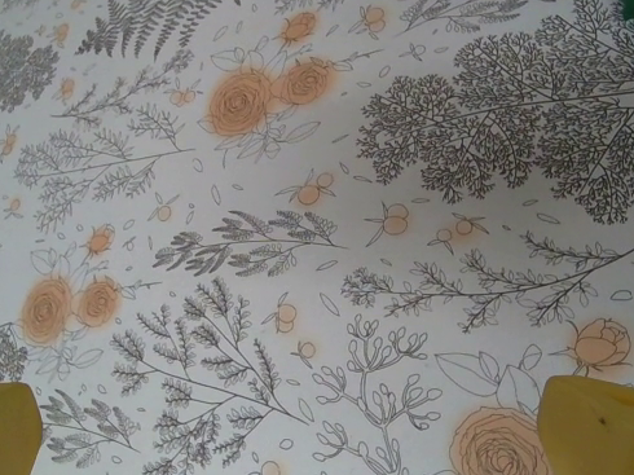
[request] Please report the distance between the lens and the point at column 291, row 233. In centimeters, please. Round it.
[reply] roughly 25cm
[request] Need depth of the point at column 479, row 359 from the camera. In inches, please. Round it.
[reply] roughly 8in
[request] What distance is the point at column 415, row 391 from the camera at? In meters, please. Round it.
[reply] roughly 0.21m
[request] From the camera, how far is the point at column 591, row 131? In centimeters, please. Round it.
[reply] roughly 22cm
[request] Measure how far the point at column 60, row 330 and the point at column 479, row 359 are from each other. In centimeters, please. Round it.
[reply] roughly 23cm
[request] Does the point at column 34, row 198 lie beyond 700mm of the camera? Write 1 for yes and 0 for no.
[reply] 0
